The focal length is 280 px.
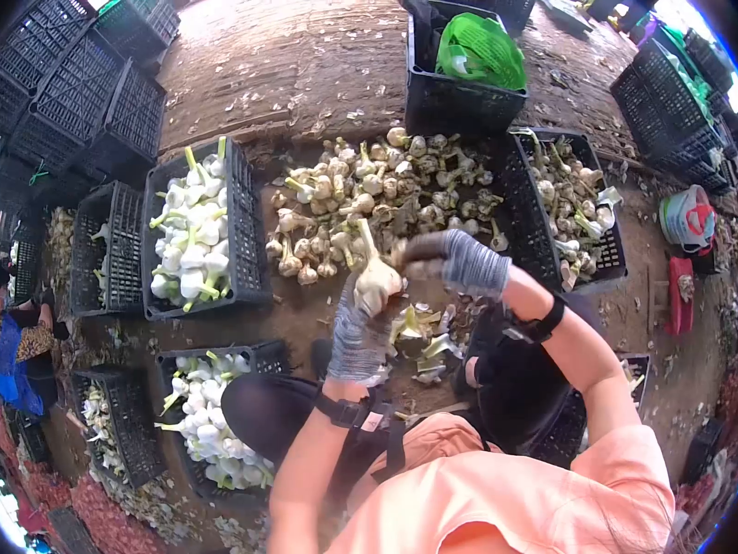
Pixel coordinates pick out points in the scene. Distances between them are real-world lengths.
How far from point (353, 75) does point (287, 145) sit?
1.101 feet

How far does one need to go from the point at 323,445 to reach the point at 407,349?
493mm

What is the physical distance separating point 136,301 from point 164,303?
294 mm

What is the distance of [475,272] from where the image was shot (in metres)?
0.286

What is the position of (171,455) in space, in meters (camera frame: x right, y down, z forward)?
(-0.779, 0.710, 0.753)

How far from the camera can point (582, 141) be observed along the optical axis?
64.4cm

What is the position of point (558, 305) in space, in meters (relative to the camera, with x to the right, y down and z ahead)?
(0.221, 0.032, 0.275)

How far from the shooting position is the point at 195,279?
558mm

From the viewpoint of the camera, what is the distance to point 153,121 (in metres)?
0.774

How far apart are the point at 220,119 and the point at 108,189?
490mm

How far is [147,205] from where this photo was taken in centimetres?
62.1

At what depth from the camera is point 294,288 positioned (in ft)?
2.719

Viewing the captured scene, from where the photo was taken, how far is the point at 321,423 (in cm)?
31.7

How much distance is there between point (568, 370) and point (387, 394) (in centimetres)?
57.0

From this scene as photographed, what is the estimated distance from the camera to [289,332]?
799 mm

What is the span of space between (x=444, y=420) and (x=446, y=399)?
1.171 feet

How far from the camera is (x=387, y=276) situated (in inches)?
12.76

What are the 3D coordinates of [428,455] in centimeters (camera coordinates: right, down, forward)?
(10.6, 30.8, 41.3)
